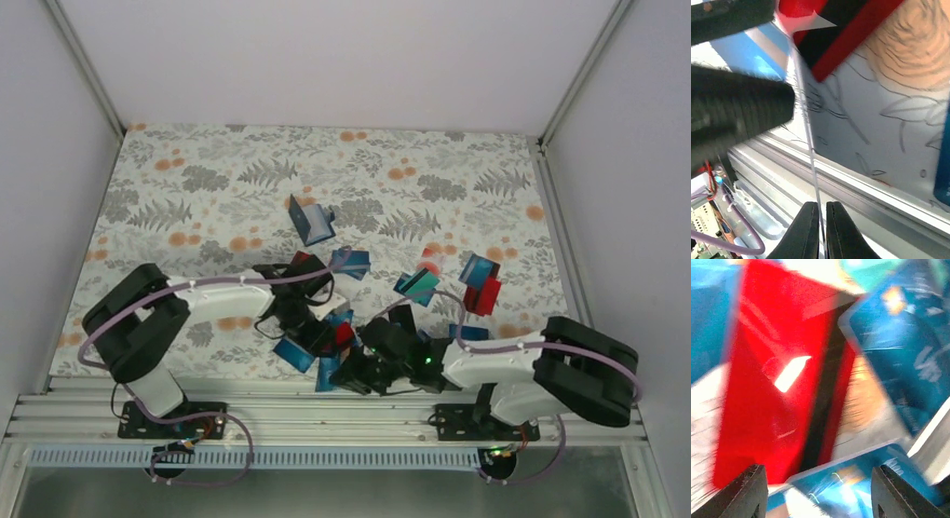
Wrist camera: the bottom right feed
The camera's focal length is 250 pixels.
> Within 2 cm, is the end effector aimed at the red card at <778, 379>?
nope
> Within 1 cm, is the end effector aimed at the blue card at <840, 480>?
nope
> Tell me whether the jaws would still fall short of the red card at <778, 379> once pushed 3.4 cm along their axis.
nope
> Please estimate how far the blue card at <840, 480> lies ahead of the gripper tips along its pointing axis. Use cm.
~1.9 cm
